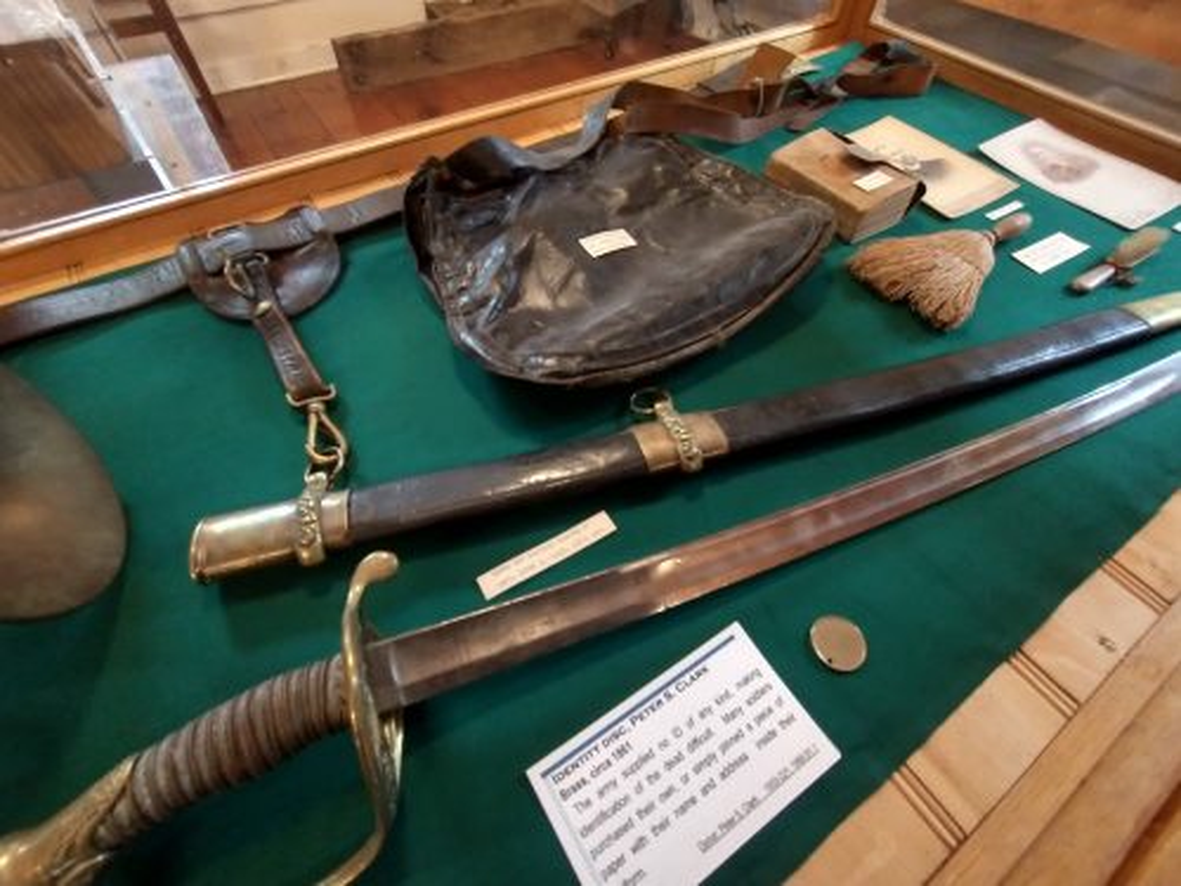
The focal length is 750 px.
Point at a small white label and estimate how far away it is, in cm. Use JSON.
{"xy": [544, 556], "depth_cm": 45.0}
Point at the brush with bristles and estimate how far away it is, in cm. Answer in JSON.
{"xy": [934, 270], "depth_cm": 57.9}
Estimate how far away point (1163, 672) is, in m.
0.420
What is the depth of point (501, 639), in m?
0.369
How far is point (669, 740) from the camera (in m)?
0.388
